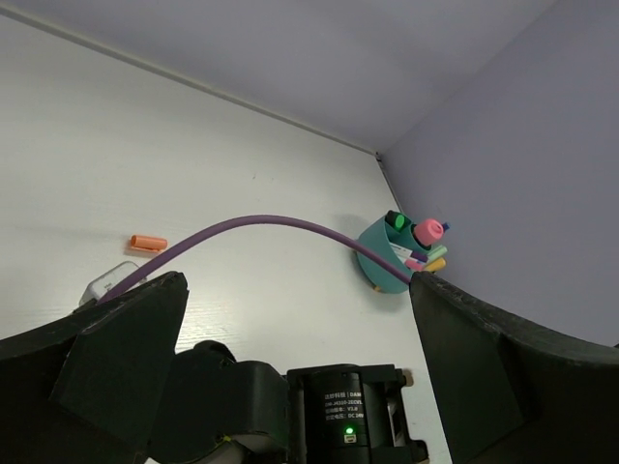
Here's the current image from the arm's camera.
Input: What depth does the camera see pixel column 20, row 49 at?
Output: Around 50.5 centimetres.
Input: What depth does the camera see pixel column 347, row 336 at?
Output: Around 62.1 centimetres.
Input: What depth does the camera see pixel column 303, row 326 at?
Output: Around 57.1 centimetres.
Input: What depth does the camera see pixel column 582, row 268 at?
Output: Around 73.4 centimetres.
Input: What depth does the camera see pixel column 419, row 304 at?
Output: Around 14.1 centimetres.
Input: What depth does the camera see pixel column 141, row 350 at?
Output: Around 11.2 centimetres.
